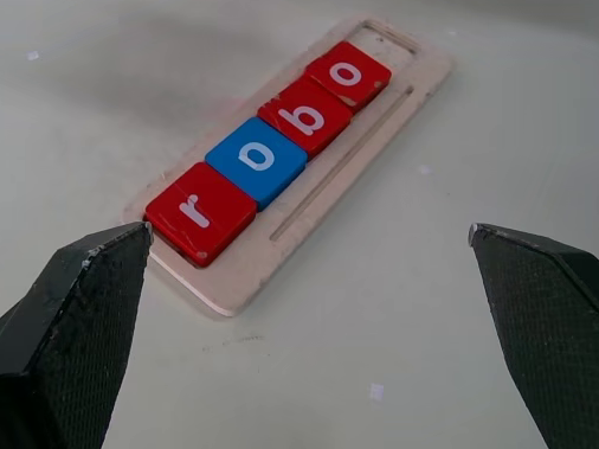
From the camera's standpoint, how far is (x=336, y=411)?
153 mm

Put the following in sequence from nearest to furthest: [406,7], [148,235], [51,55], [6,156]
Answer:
[148,235] → [6,156] → [51,55] → [406,7]

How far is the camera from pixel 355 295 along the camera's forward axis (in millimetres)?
172

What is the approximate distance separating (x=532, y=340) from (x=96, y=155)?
6.71 inches

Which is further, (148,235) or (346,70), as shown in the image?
(346,70)

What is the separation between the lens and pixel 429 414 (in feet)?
0.51

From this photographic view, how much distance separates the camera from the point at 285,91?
7.99 inches

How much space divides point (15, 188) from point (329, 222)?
0.409 feet

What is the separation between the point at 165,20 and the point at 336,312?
169 mm

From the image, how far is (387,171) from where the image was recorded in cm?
20.2

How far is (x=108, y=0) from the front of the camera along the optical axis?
0.23 m

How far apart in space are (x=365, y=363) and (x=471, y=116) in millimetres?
129

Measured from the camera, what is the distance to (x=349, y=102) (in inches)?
8.03

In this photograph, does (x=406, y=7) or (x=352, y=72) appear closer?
(x=352, y=72)

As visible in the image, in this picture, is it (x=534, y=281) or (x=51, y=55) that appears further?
(x=51, y=55)

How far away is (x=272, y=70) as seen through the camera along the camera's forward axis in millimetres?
221

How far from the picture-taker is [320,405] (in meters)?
0.15

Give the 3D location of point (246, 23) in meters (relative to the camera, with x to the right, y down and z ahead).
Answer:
(-0.027, -0.104, 0.235)

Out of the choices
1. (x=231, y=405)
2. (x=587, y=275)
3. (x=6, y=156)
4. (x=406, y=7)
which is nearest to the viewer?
(x=587, y=275)

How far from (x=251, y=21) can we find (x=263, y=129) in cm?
7.9

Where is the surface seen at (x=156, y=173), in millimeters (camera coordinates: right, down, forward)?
(-59, -21, 189)

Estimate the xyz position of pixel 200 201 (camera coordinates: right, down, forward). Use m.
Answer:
(-0.037, -0.008, 0.172)
